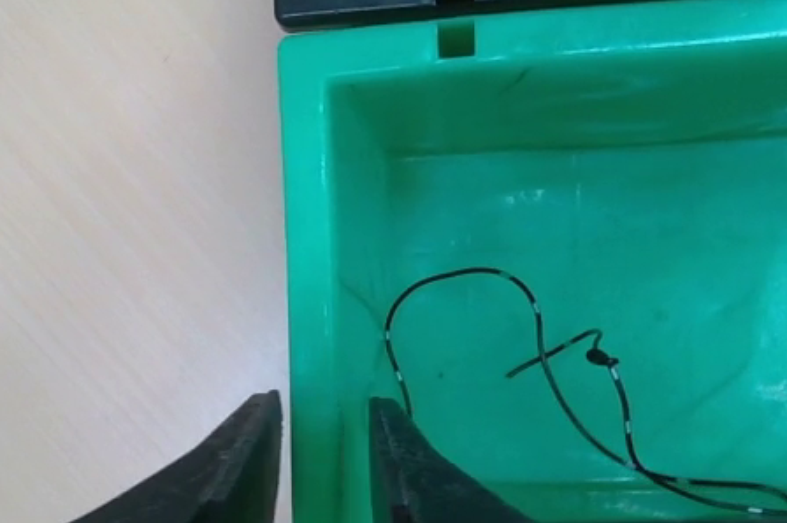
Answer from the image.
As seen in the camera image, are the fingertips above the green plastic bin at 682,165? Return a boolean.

false

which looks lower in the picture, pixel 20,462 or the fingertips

pixel 20,462

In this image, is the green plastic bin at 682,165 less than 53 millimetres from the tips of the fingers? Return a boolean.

false

